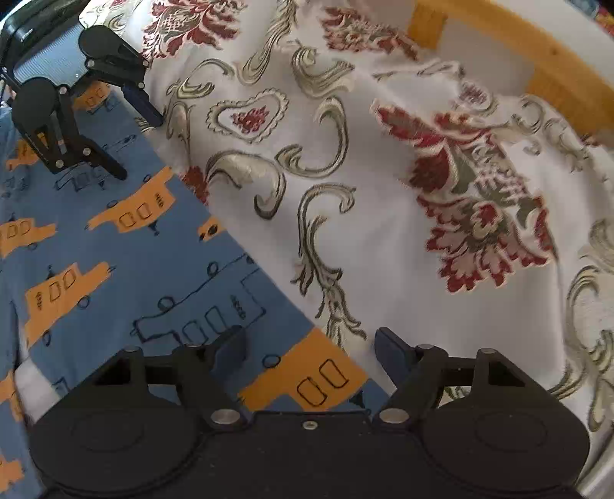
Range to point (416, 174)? Somewhere near 16.3 centimeters.
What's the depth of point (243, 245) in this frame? I'd say 19.1 centimeters.
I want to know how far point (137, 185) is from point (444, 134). The distance is about 24.1 centimeters.
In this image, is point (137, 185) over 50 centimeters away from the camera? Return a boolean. False
